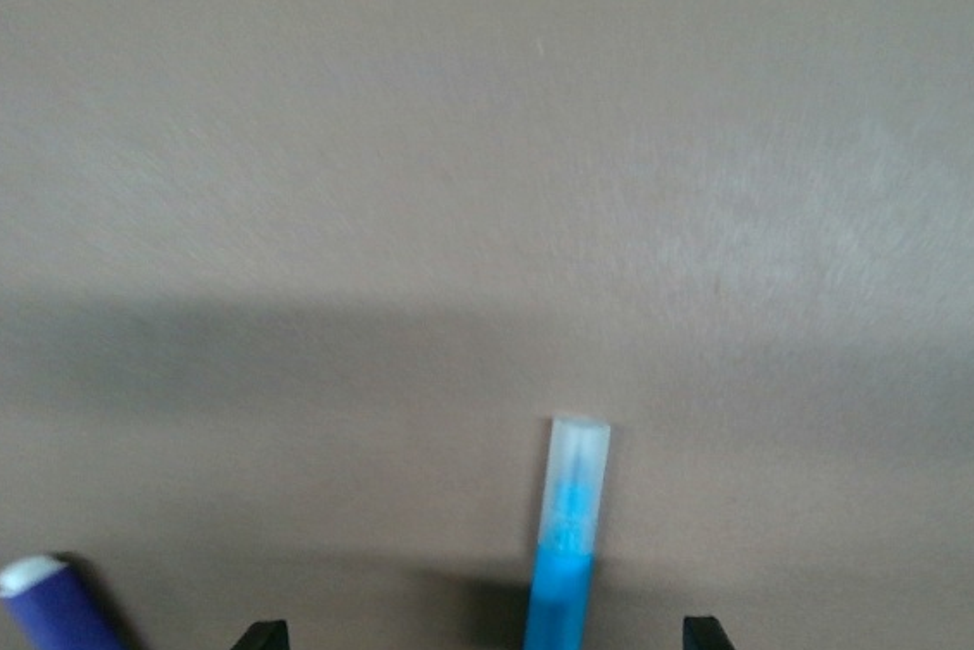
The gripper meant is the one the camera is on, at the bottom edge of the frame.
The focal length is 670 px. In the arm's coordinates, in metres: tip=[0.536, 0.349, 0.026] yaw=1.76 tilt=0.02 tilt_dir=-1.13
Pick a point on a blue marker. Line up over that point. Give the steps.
Blue marker: at (559, 637)
Going straight down, the gripper lands at: (494, 587)
Gap right in the image ~ 0.017 m
Gap up in the image ~ -0.010 m
Image right, in the arm's axes = (cos(yaw), sin(yaw)) = (cos(1.76), sin(1.76)) = (-0.188, 0.982)
Image up, in the arm's axes = (-sin(yaw), cos(yaw)) = (-0.982, -0.188)
Move = gap right * image right + gap up * image up = 0.017 * (-0.188, 0.982) + (-0.010) * (-0.982, -0.188) = (0.007, 0.019) m
Target = tip + move = (0.536, 0.349) + (0.007, 0.019) = (0.543, 0.368) m
Length of the move = sqrt(0.007**2 + 0.019**2) = 0.02025 m
Already lined up (within 0.02 m)? 0.02025 >= 0.02, so no
